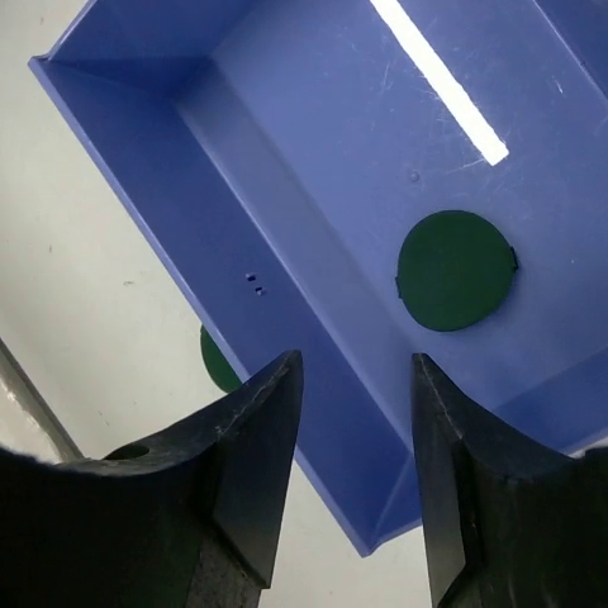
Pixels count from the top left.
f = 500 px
Question: how far is the dark green round disc near [456, 259] in front of gripper along the direction its pointing
Give it in inches. Format: JSON
Answer: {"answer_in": 2.8}

Question: Tell me the sideways distance I'd have to cover to line up with the blue tray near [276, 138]. Give it in inches. Format: JSON Positive means right.
Answer: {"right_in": -1.6}

Question: Side of the dark green round disc near [456, 259] with respect to the end effector: left or right? Format: JSON
Answer: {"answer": "right"}

Question: How far is the blue tray in front of your fingers, counting only the gripper's forward direction? Give it in inches. Format: JSON
Answer: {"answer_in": 5.1}

